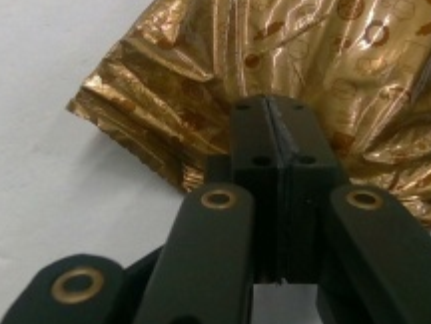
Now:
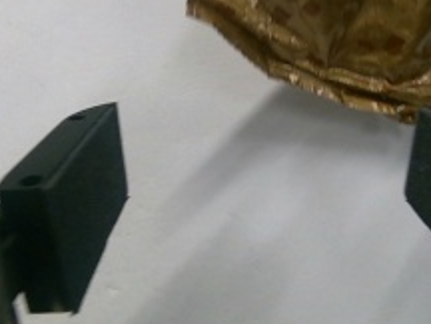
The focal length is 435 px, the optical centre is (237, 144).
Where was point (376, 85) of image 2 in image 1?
moved
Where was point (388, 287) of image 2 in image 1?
hidden
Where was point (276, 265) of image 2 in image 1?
hidden
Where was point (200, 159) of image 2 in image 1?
hidden
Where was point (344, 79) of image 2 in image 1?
moved
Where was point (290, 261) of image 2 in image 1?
hidden
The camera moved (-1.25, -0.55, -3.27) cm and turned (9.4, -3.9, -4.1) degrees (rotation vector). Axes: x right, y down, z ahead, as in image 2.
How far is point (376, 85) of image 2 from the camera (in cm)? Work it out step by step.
Match in image 1: it moved, so can't triangulate
Depth ≈ 14.7 cm
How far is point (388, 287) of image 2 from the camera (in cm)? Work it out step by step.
Match in image 1: hidden, so can't triangulate
Depth ≈ 13.3 cm
